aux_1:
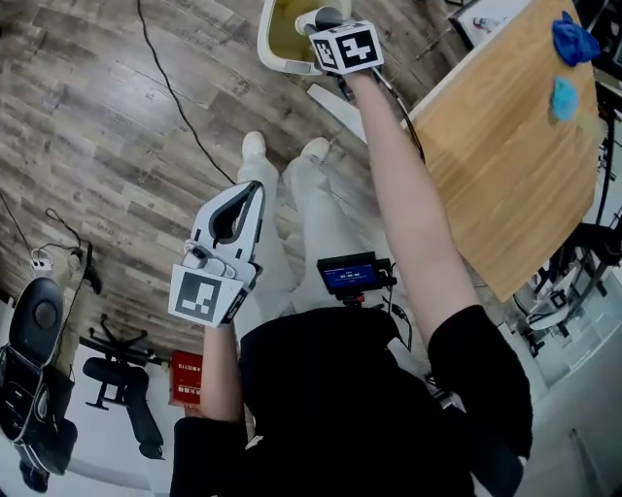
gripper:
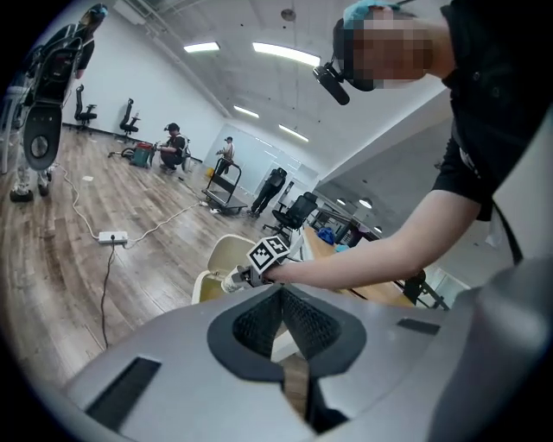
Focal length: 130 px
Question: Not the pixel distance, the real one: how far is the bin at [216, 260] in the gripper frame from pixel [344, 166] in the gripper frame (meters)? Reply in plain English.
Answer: 3.3 m

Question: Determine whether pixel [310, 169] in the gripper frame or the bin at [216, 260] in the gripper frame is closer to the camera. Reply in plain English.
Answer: The bin at [216, 260] in the gripper frame is nearer.

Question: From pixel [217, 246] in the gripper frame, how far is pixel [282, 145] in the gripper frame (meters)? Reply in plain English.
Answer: I get 6.2 m.

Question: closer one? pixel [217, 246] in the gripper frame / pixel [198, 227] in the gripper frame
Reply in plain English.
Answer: Pixel [217, 246] in the gripper frame.

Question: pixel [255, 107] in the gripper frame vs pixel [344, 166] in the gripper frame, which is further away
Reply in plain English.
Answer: Farther: pixel [255, 107] in the gripper frame

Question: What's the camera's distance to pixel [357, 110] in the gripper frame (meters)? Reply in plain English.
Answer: About 2.5 m.

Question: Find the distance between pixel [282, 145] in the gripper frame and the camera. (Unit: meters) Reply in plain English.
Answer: Looks like 5.5 m.

